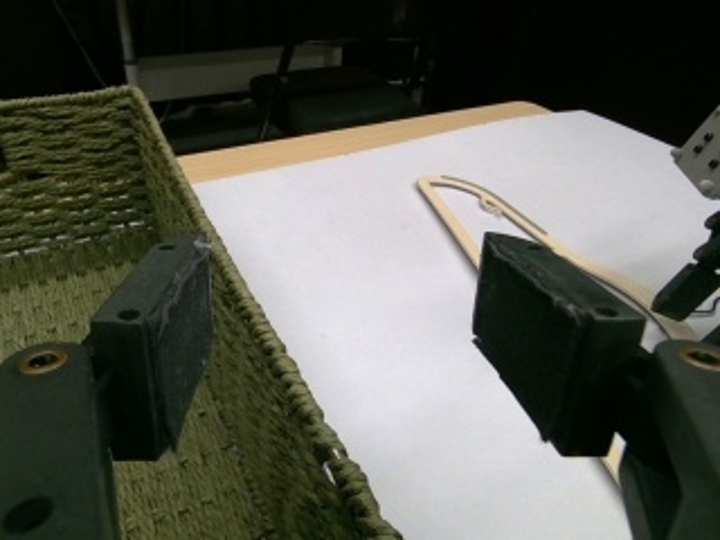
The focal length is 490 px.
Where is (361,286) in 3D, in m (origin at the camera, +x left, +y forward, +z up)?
(0.000, 0.366, -0.013)

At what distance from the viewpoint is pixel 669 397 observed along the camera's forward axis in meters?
0.069

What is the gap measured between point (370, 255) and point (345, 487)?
0.926 feet

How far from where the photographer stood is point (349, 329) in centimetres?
33.0

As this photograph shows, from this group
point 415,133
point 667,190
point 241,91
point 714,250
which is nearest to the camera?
point 714,250

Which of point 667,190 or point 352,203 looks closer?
point 352,203

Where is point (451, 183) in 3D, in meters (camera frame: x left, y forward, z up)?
(-0.090, 0.503, 0.087)

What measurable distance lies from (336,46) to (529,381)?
1.876 m

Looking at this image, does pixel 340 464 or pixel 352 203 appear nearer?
pixel 340 464

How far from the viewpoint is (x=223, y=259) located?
0.607 ft

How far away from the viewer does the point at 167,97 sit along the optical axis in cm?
170.9

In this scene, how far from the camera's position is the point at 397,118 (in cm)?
121.1

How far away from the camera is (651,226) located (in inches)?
19.04

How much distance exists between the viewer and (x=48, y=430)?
2.21 inches

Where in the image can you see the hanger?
[469, 221]

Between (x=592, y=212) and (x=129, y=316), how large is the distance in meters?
0.496

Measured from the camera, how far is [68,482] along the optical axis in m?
0.050

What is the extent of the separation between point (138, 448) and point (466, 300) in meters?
0.314
